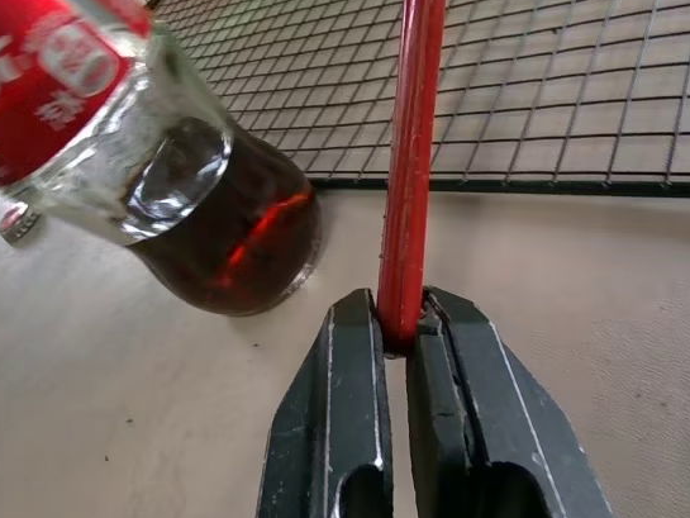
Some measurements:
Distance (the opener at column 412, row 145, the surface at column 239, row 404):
10.4 cm
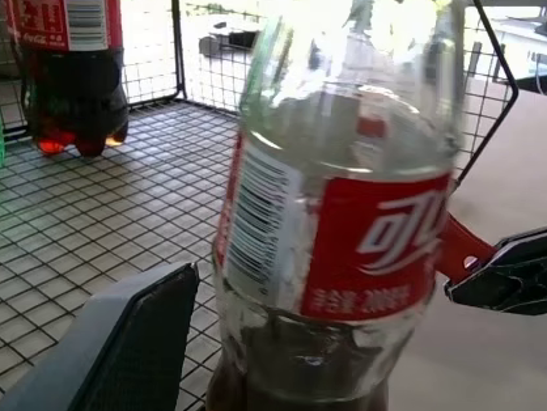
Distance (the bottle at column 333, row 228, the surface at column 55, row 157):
29.3 cm
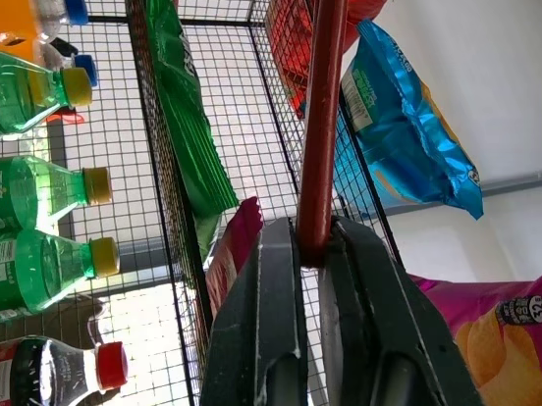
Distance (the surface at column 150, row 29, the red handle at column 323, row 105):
13.5 cm
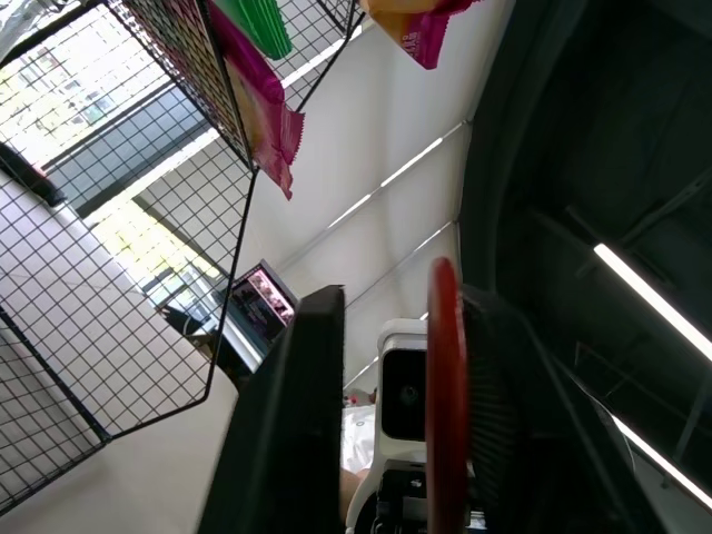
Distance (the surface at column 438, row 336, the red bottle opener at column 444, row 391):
0.9 cm
